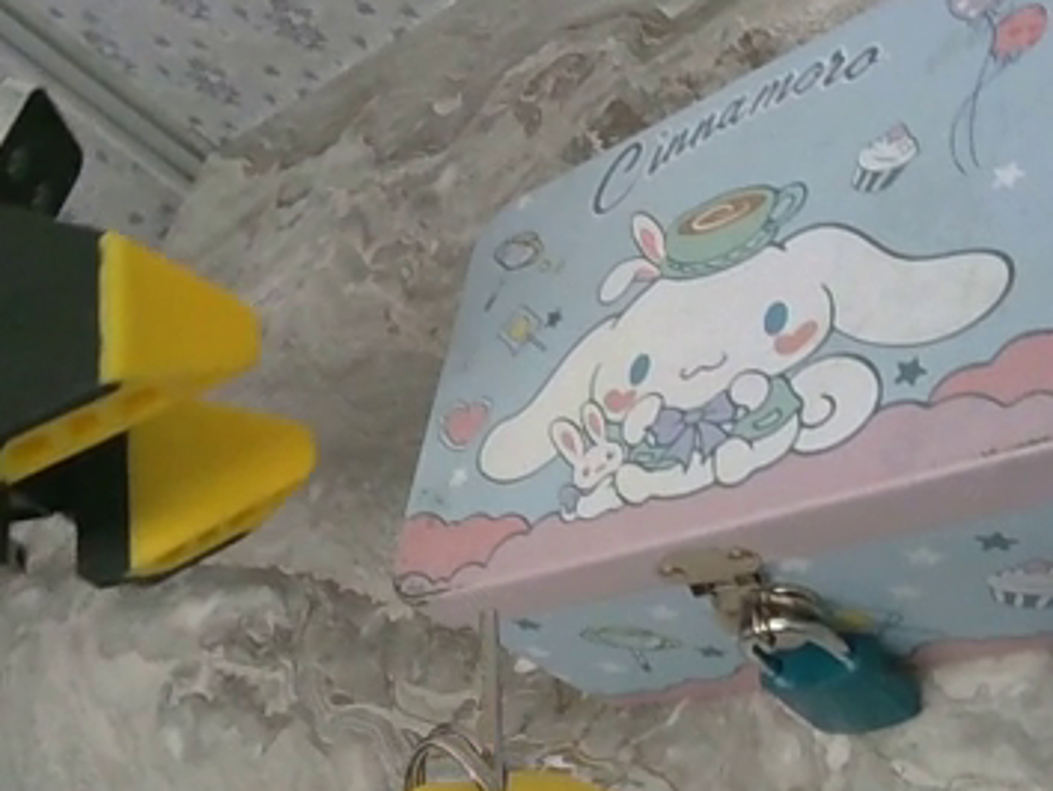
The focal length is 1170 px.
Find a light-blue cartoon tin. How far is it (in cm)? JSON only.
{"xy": [843, 385], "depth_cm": 21.2}
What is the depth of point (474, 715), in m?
0.351
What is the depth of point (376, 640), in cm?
40.7
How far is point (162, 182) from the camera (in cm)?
95.0
